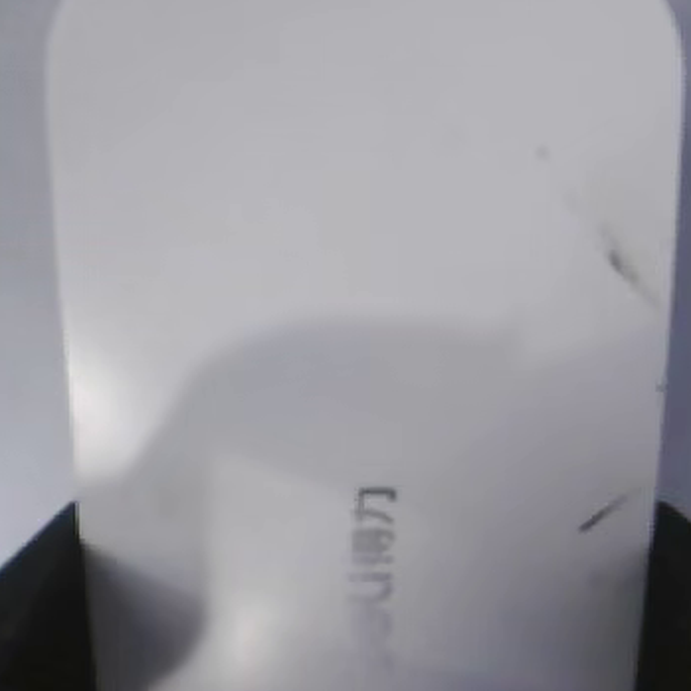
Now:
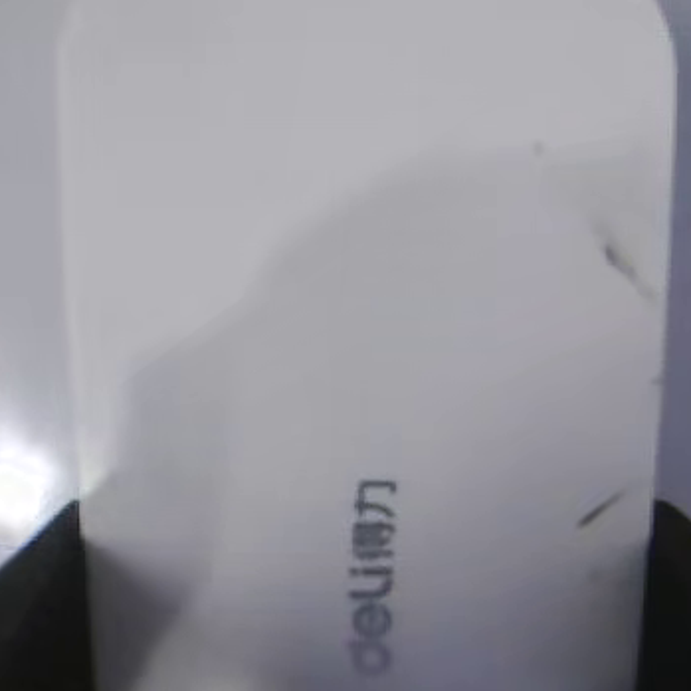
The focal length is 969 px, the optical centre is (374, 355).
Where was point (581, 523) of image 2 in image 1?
moved
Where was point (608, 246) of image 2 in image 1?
moved
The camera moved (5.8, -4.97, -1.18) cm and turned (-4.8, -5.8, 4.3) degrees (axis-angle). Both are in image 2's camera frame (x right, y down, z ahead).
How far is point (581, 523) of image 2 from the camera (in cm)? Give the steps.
Same point in image 1: it moved, so can't triangulate
Depth ≈ 10.1 cm
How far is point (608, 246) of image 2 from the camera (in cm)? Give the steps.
Same point in image 1: it moved, so can't triangulate
Depth ≈ 9.5 cm
